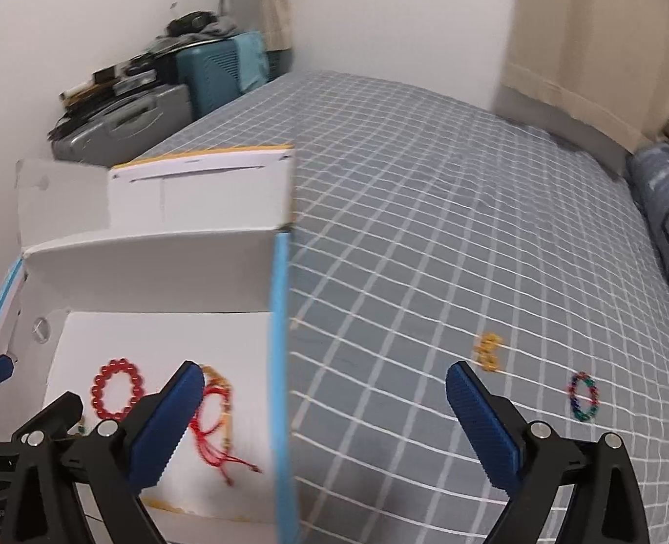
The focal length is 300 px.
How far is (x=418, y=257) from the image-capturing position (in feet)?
1.380

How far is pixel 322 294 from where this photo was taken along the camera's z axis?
0.358 metres

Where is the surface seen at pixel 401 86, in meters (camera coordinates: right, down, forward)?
(0.244, -0.674, 0.929)

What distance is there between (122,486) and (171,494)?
0.237 metres

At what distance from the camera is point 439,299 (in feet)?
1.206

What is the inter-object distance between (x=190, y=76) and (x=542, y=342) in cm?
113.2

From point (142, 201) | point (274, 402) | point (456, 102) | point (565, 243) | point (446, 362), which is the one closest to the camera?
point (274, 402)

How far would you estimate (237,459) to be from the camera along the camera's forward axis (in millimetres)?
222

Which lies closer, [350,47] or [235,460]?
[235,460]

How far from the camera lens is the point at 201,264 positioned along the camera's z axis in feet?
0.865

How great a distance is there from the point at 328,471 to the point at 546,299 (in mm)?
390

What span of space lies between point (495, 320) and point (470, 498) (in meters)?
0.223

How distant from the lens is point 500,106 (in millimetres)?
844

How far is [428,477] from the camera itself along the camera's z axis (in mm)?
218

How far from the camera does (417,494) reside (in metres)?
0.208

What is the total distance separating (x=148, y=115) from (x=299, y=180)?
1.856 feet

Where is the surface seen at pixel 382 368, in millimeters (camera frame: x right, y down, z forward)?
(49, 99, 296)

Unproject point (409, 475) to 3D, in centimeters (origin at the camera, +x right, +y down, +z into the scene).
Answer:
(6.9, 18.2, 22.1)

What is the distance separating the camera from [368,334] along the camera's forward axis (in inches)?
12.78

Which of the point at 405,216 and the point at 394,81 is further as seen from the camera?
the point at 394,81

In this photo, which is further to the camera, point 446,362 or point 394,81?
point 394,81

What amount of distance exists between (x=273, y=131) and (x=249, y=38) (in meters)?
0.536

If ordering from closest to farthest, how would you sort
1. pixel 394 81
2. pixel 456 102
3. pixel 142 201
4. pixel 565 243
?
pixel 142 201, pixel 565 243, pixel 456 102, pixel 394 81
